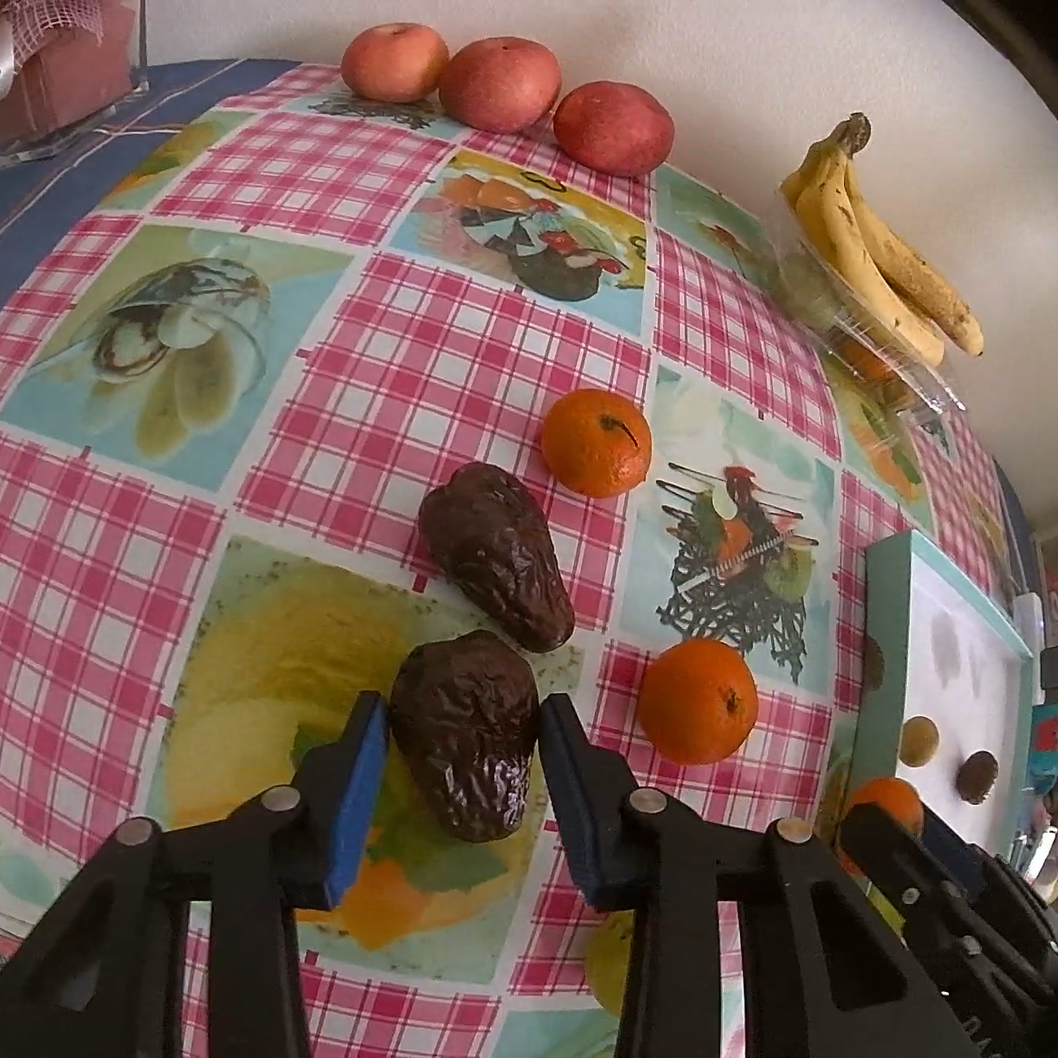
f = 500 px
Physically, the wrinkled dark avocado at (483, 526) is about 5.4 cm in length.
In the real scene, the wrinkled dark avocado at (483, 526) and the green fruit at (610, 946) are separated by 12.5 cm, point to point.
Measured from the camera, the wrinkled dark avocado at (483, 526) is 12.3 cm away.
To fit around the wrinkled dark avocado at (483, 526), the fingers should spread 2.8 cm.
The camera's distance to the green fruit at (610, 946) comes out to 10.9 cm.
